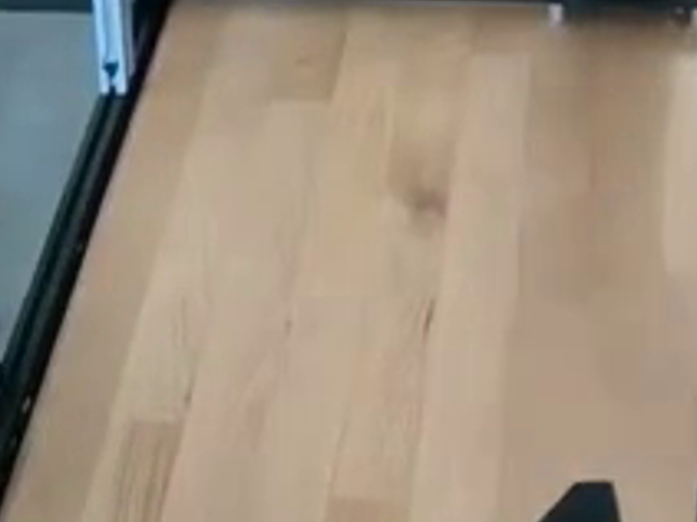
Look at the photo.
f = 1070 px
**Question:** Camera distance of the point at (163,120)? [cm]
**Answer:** Roughly 81.0 cm from the viewpoint.

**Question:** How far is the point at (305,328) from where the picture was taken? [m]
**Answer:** The point at (305,328) sits about 0.685 m away.

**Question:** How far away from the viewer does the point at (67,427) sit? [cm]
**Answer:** About 67.2 cm.

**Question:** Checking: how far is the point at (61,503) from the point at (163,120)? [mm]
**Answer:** About 294 mm apart.

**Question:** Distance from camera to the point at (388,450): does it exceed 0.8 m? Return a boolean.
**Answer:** False

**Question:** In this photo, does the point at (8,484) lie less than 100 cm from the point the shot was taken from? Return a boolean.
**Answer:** True

